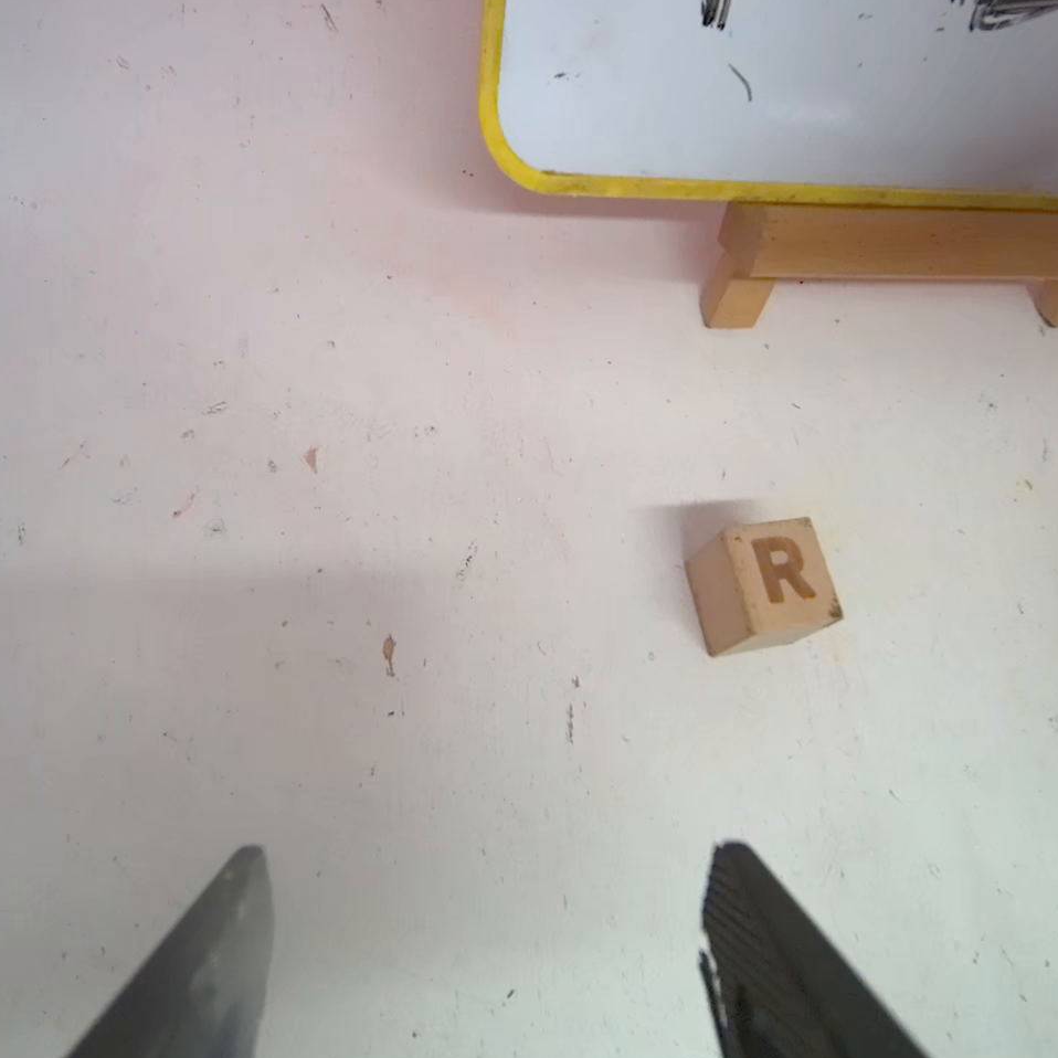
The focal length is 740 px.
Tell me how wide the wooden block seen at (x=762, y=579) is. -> 38 millimeters
